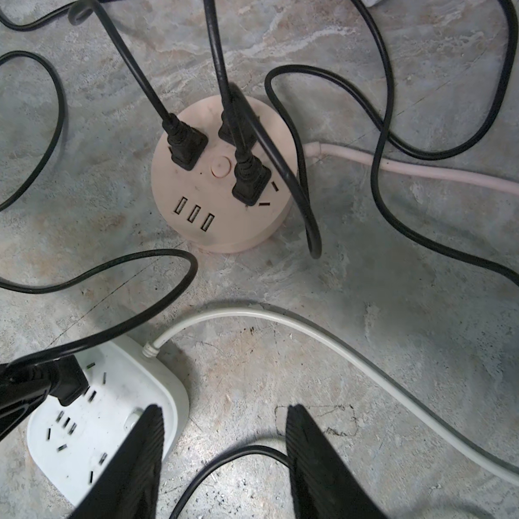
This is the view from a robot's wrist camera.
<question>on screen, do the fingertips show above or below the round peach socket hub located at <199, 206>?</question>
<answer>Below.</answer>
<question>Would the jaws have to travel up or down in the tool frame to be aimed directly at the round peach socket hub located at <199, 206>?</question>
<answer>Up.</answer>
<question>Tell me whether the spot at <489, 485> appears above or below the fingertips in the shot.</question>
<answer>Below.</answer>
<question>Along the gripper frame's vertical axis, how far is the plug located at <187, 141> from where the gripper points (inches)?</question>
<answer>Up 2.6 in.</answer>
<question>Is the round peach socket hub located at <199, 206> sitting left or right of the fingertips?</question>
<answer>Left.</answer>
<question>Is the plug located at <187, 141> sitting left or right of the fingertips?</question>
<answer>Left.</answer>
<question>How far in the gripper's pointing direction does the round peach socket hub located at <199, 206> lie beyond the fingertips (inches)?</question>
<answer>5.6 in.</answer>
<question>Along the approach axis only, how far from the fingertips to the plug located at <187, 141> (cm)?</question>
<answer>14.4 cm.</answer>
